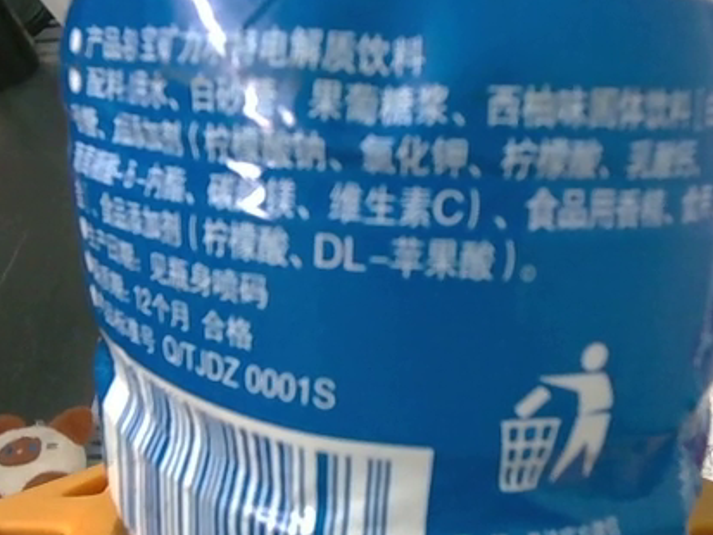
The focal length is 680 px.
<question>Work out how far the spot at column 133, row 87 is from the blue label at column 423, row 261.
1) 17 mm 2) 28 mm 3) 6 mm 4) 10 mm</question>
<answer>2</answer>
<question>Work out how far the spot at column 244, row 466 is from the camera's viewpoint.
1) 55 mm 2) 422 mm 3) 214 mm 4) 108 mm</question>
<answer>1</answer>
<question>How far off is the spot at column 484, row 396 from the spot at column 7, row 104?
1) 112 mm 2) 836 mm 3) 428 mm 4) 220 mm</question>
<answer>2</answer>
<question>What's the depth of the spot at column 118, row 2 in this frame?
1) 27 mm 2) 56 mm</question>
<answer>2</answer>
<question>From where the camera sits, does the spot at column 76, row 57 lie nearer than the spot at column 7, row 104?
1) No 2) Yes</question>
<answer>2</answer>
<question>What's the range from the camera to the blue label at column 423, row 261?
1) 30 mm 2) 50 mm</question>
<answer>2</answer>
